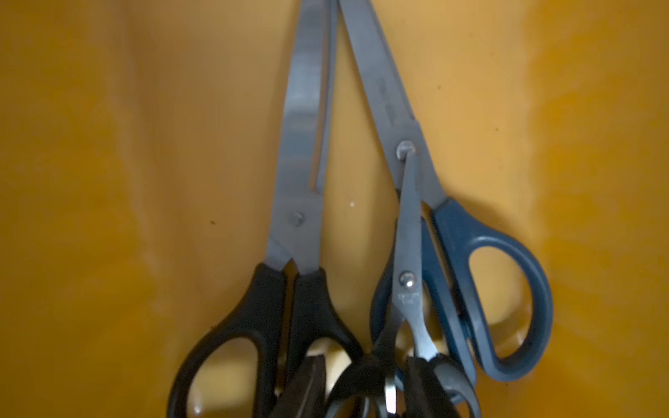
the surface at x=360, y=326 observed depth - 0.108 metres.
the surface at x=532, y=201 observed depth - 0.105 metres.
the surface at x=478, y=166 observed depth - 0.103 metres.
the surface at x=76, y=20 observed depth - 0.089 metres.
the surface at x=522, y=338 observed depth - 0.111 metres.
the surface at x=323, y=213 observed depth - 0.104 metres.
